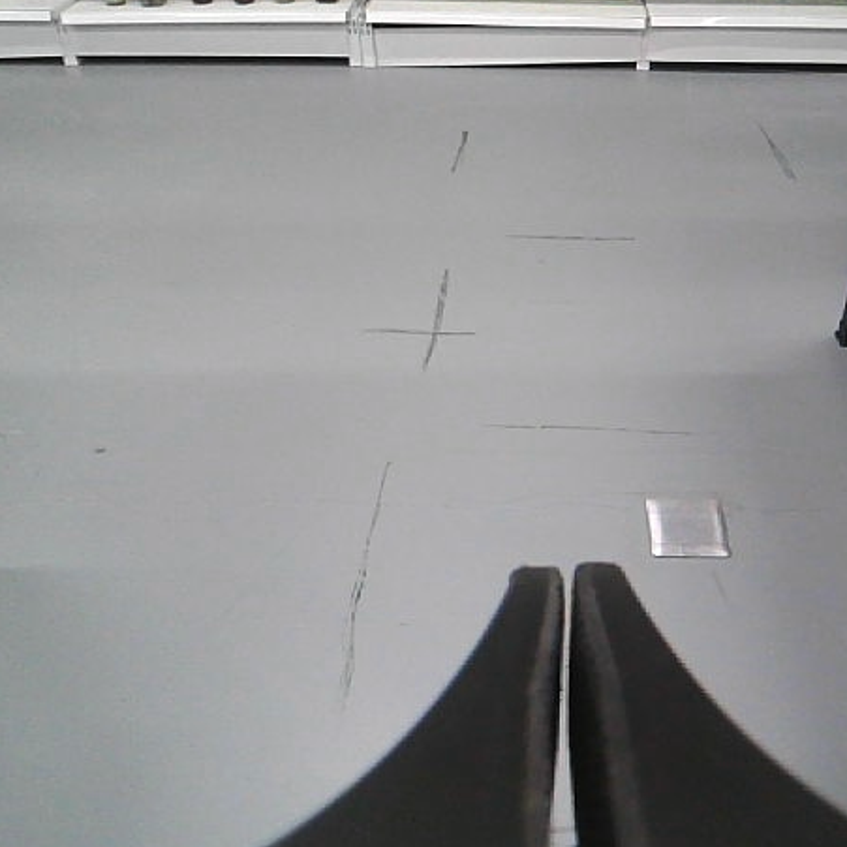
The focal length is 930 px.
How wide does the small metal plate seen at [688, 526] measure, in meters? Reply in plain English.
The small metal plate seen at [688, 526] is approximately 0.114m in width.
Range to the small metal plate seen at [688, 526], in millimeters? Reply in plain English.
The small metal plate seen at [688, 526] appears at a camera distance of 1416mm.
